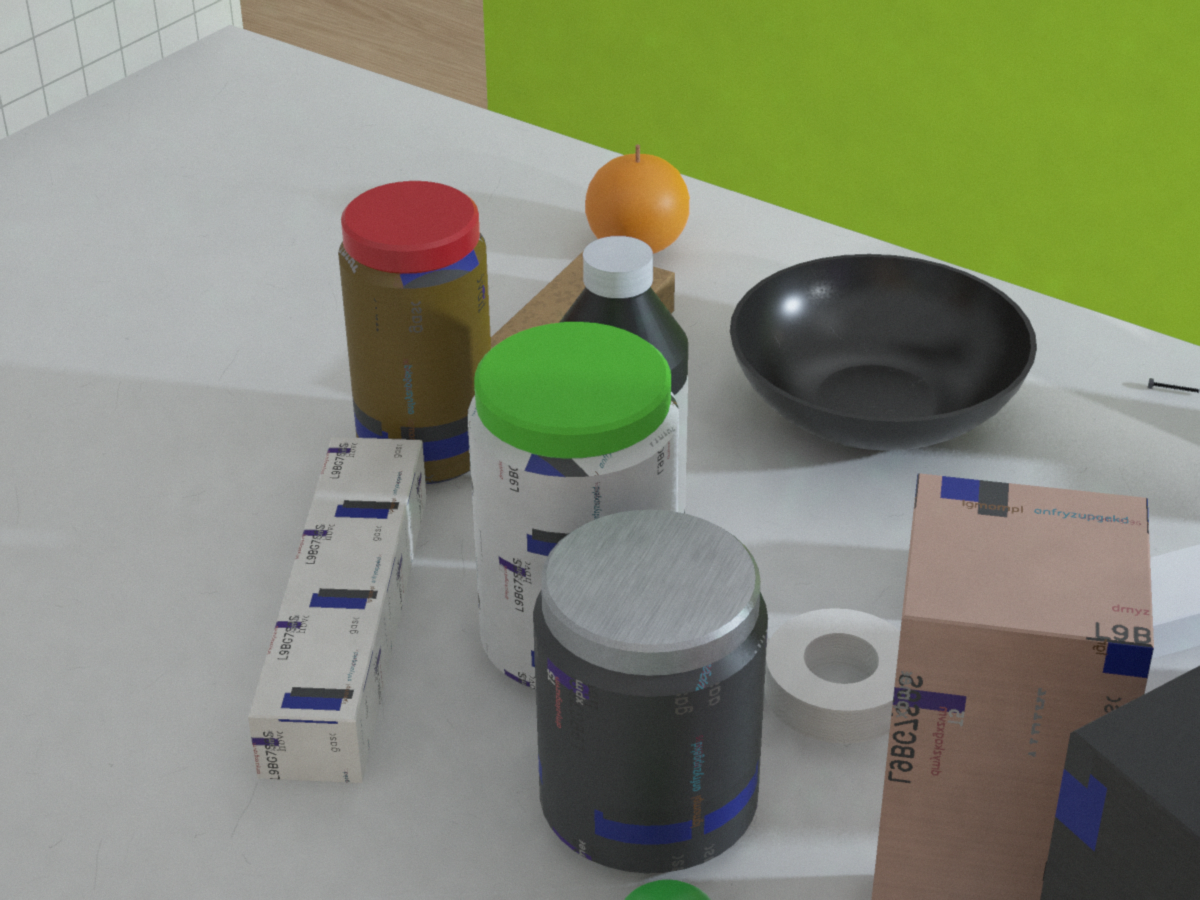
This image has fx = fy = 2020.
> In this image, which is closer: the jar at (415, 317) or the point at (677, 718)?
The point at (677, 718)
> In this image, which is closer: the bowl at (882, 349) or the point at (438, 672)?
The point at (438, 672)
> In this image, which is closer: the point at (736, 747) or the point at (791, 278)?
The point at (736, 747)
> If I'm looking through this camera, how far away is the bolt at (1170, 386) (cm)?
Approximately 104.6cm
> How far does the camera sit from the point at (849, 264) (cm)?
Approximately 107.4cm
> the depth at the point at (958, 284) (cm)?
Approximately 106.1cm
